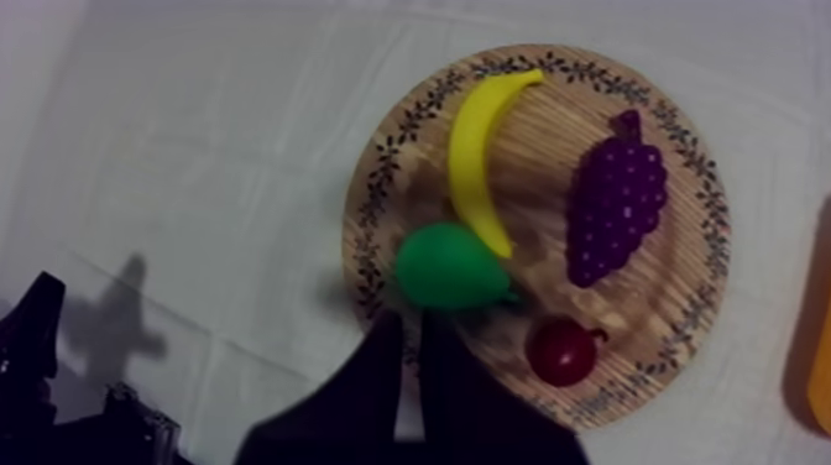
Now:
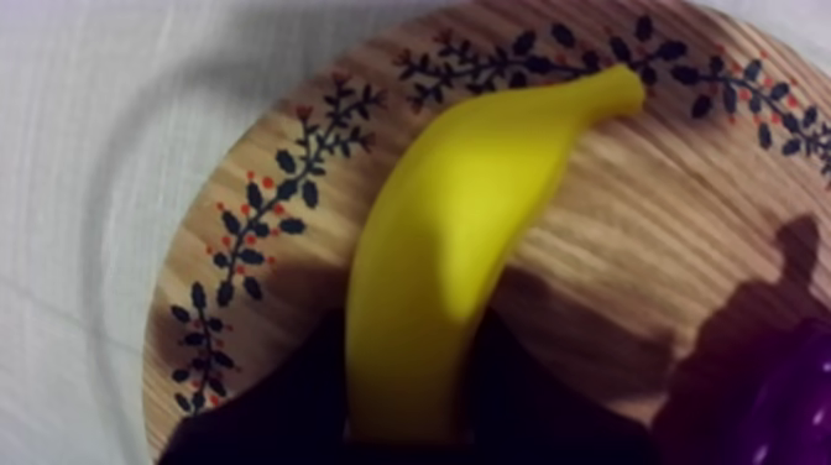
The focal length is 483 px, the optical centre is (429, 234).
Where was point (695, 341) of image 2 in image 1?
[579, 162]
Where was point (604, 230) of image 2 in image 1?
[537, 120]
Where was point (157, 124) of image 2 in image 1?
[371, 86]
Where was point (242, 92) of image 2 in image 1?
[411, 76]
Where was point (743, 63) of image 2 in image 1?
[586, 64]
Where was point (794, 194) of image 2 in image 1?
[612, 108]
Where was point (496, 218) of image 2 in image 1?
[498, 102]
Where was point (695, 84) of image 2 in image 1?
[568, 72]
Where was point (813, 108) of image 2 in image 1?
[618, 77]
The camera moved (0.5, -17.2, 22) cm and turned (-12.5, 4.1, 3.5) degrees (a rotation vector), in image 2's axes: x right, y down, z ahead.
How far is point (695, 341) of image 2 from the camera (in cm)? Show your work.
In image 1: (579, 162)
Lens distortion: too large to triangulate
Depth by eye ~ 12.7 cm
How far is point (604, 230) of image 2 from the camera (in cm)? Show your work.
In image 1: (537, 120)
Lens distortion: too large to triangulate
Depth by eye ~ 12.5 cm
